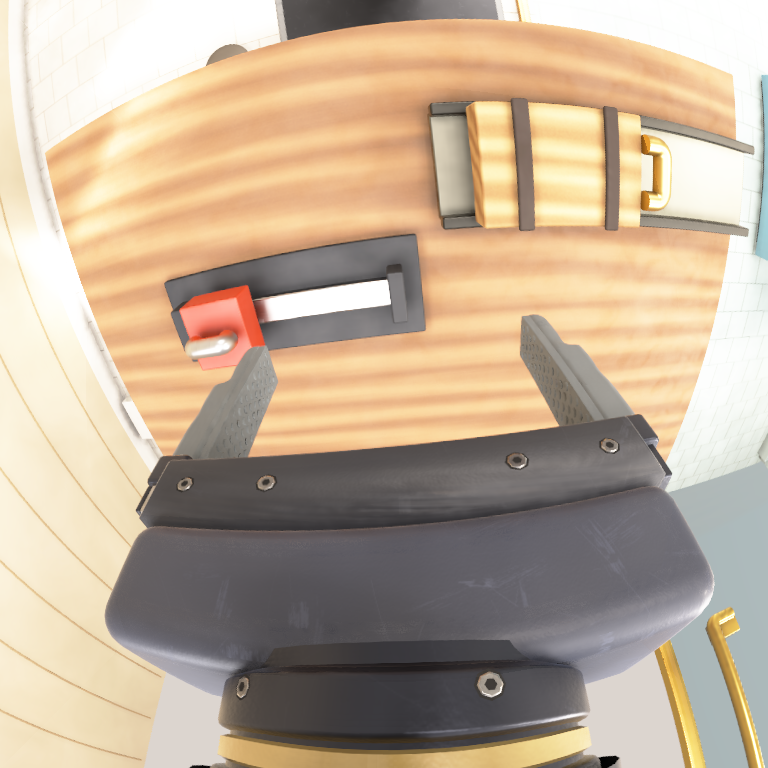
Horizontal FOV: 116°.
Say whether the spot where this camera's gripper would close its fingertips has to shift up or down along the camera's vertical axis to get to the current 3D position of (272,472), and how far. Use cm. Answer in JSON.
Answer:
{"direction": "down", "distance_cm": 3.4}

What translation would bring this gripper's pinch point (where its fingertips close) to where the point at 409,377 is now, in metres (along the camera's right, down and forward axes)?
(0.021, 0.009, 0.215)

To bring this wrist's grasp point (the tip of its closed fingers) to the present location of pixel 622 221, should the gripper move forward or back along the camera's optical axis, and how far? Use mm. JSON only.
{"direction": "forward", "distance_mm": 66}

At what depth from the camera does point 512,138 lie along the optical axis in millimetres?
204

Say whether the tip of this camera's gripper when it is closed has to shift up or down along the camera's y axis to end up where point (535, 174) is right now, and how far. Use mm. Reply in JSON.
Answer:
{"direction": "up", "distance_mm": 127}

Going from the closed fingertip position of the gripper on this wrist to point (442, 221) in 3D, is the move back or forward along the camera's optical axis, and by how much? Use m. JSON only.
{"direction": "forward", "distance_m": 0.106}

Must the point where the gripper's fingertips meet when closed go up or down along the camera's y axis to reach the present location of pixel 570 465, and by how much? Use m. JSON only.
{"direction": "down", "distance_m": 0.031}

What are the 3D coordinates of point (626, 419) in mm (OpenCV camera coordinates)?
(55, 8, 73)

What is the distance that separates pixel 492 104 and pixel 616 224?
0.124m

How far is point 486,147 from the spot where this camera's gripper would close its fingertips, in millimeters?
159

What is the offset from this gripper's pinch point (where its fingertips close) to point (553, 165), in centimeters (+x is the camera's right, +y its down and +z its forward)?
(11.1, -13.4, 4.9)

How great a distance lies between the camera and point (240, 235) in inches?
11.75

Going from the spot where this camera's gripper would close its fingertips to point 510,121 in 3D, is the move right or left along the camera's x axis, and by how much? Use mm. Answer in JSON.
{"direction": "right", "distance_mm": 78}

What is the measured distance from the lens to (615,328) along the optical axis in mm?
342

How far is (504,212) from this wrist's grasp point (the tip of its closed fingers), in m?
0.146

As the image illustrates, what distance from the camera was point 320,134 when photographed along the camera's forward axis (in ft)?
0.831

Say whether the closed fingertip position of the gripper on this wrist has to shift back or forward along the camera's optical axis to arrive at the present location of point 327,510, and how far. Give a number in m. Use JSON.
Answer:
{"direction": "back", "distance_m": 0.097}

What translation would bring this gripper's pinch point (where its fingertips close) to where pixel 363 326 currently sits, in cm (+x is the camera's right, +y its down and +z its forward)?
(-2.3, -3.7, 17.6)

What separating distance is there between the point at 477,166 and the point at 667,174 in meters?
0.148

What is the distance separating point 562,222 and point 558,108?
0.274ft
